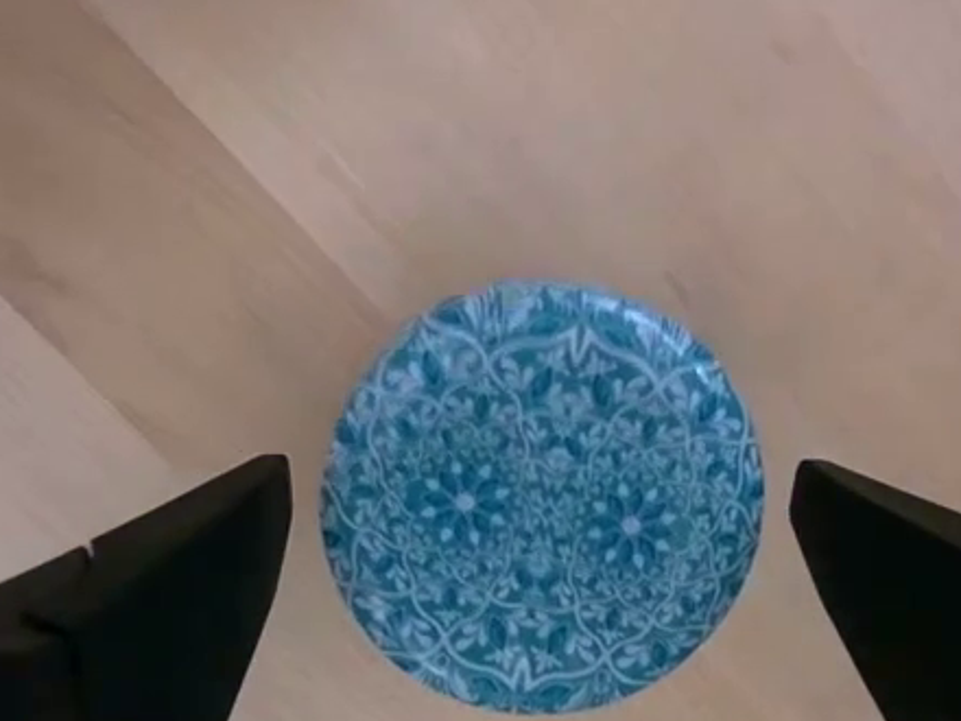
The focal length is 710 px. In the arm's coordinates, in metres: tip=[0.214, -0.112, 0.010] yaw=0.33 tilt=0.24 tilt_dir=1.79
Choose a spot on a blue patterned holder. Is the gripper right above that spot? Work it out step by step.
Blue patterned holder: pixel (540, 494)
Where the gripper would land: (553, 494)
Error right in the image ≈ -0.003 m
Error up in the image ≈ 0.004 m
Image right, in the arm's axes = (cos(yaw), sin(yaw)) = (cos(0.33), sin(0.33)) = (0.946, 0.324)
Image up, in the arm's axes = (-sin(yaw), cos(yaw)) = (-0.324, 0.946)
Move = error right × image right + error up × image up = -0.003 × (0.946, 0.324) + 0.004 × (-0.324, 0.946) = (-0.004, 0.003) m
Target = tip + move = (0.214, -0.112) + (-0.004, 0.003) = (0.210, -0.109) m
Length of the move = √((-0.004)² + 0.003²) = 0.005 m
Lined up (within 0.02 m)? 0.005 < 0.02, so yes
